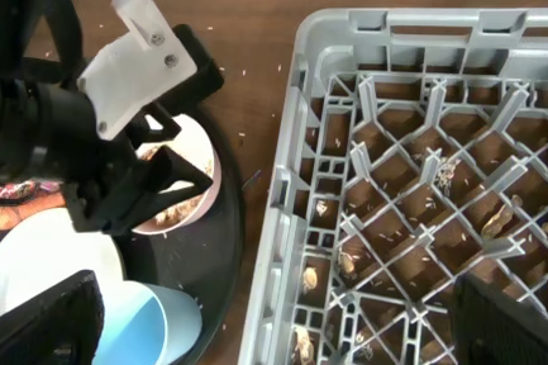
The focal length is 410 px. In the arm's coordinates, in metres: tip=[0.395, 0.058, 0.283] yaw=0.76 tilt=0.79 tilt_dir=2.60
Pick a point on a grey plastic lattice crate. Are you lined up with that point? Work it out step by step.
Grey plastic lattice crate: at (476, 170)
Spot straight below the gripper: (356, 287)
Offset right in the picture ≈ 0.104 m
Offset up in the picture ≈ 0.094 m
Picture right, in the arm's axes = (cos(yaw), sin(yaw)) = (cos(0.76), sin(0.76)) = (0.725, 0.689)
Picture up, in the arm's axes = (-sin(yaw), cos(yaw)) = (-0.689, 0.725)
Move = offset right × picture right + offset up × picture up = 0.104 × (0.725, 0.689) + 0.094 × (-0.689, 0.725) = (0.011, 0.140) m
Goal = tip + move = (0.395, 0.058) + (0.011, 0.140) = (0.406, 0.198) m
Length of the move = √(0.011² + 0.140²) = 0.140 m
Lined up (within 0.02 m)? 0.140 ≥ 0.02, so no
